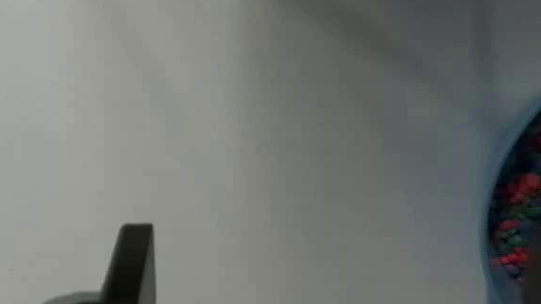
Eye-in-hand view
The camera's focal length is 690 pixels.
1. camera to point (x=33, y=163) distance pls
0.376 metres from the camera.
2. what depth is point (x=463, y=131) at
Maybe 0.392 metres.
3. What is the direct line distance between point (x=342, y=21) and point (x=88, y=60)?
They're about 0.135 metres apart.
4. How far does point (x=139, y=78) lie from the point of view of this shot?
Point (x=139, y=78) sits about 0.369 metres away.
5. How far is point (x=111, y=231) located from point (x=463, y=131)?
It comes to 0.205 metres.
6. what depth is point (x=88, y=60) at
0.364 metres, roughly.
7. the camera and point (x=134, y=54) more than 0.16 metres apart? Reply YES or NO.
YES
